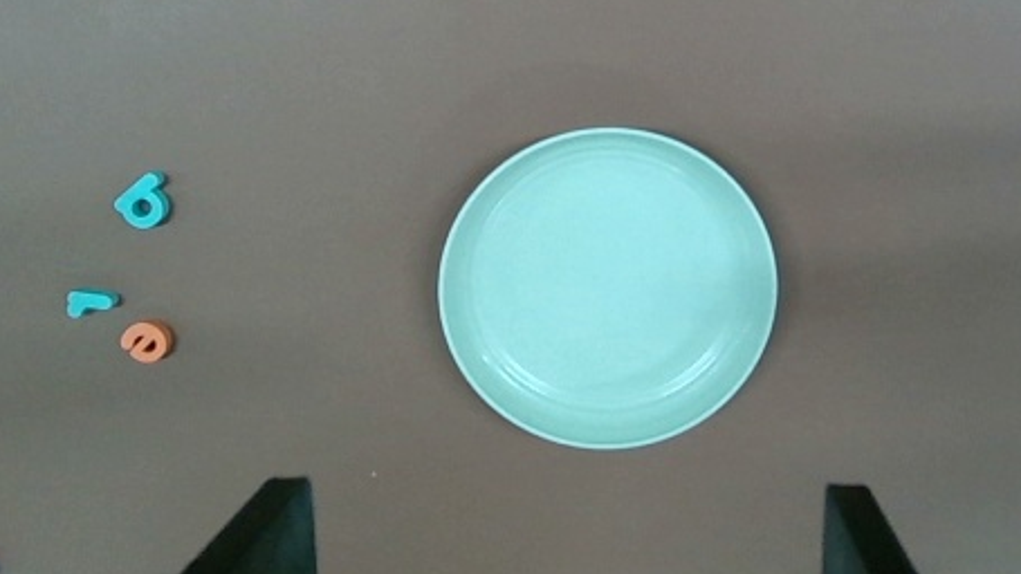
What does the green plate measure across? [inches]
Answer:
7.9 inches
